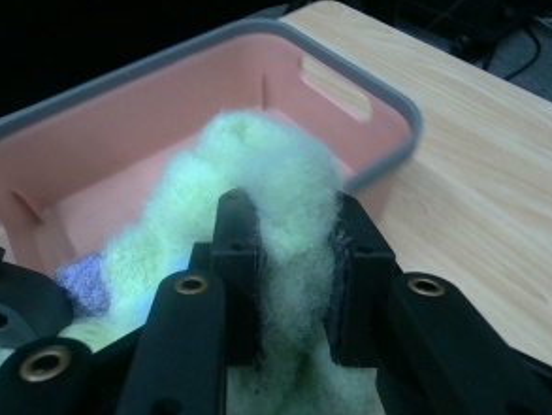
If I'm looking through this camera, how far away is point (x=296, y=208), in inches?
3.4
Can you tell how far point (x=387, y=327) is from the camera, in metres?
0.076
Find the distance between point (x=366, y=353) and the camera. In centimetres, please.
8.2
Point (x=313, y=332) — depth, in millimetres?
87
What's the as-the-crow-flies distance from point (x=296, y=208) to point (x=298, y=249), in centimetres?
0.9
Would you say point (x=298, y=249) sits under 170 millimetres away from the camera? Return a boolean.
true
